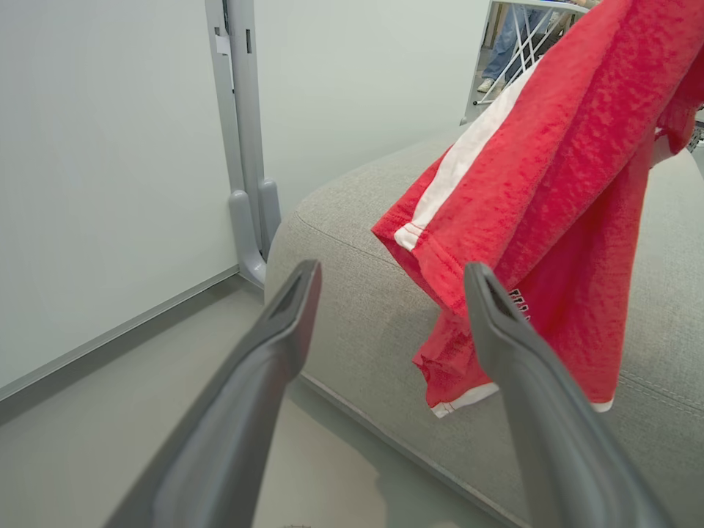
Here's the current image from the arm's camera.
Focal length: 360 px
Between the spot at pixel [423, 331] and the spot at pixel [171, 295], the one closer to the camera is the spot at pixel [423, 331].
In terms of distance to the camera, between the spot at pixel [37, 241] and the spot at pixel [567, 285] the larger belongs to the spot at pixel [37, 241].
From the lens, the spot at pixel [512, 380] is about 7.3 cm away.
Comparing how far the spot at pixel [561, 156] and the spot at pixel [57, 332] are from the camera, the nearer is the spot at pixel [561, 156].
